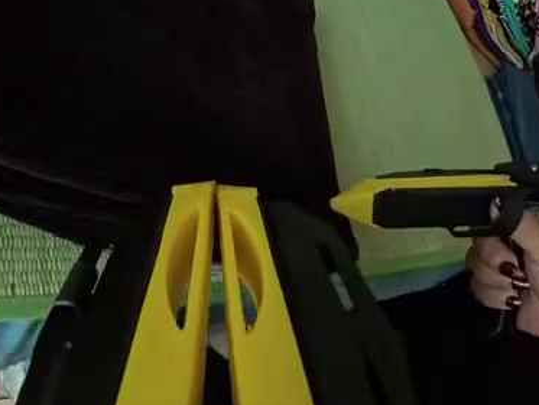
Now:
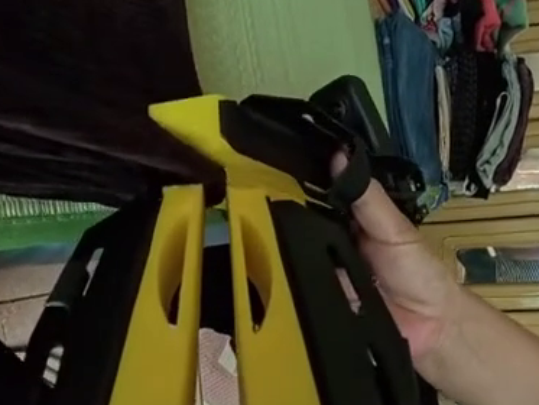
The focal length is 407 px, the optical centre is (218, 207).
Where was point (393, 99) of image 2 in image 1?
[517, 147]
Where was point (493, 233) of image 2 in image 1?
out of view
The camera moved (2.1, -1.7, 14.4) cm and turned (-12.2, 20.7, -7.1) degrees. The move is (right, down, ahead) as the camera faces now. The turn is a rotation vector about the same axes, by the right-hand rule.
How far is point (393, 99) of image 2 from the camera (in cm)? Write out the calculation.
In image 1: (517, 147)
Lens distortion: too large to triangulate
Estimated depth ≈ 106.3 cm
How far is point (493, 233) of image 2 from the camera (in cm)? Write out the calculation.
In image 1: out of view, so can't triangulate
Estimated depth ≈ 188.7 cm
